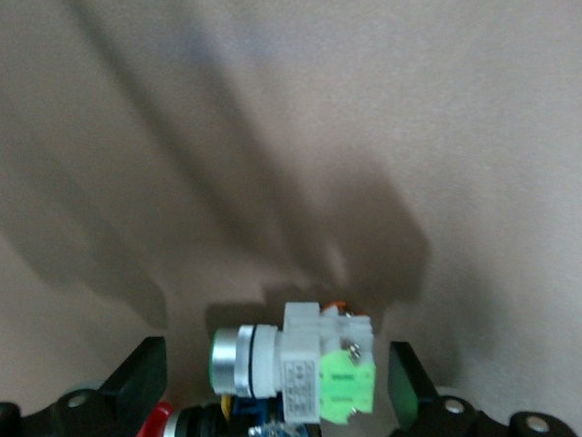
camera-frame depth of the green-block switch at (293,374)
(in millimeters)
136 mm
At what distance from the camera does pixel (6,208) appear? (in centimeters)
14.6 cm
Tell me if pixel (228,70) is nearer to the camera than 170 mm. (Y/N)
Y
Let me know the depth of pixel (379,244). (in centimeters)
14.3 cm
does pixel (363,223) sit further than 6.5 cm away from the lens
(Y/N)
Y
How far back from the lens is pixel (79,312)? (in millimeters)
165 mm
